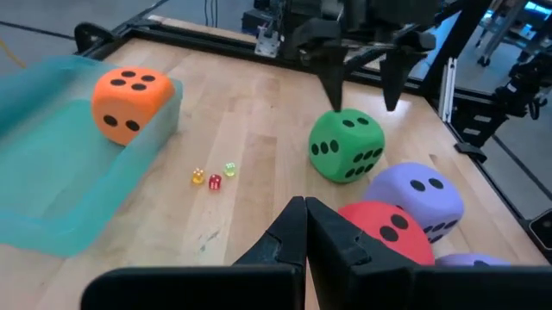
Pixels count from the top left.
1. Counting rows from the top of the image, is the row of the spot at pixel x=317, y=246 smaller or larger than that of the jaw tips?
larger
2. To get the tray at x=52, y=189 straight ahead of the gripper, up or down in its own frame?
down
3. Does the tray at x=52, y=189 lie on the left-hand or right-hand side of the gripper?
left
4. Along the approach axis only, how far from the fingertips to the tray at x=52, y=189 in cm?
16.9
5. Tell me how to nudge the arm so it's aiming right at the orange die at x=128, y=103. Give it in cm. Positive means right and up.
(-18.4, +0.5)
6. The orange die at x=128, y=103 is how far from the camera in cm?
32.0
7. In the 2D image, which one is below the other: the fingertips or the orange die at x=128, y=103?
the fingertips
